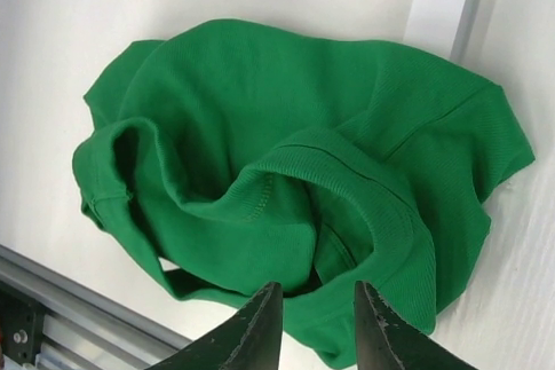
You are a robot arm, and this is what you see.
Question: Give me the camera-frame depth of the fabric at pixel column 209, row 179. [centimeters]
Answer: 29 centimetres

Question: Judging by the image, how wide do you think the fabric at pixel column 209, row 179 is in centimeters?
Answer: 18 centimetres

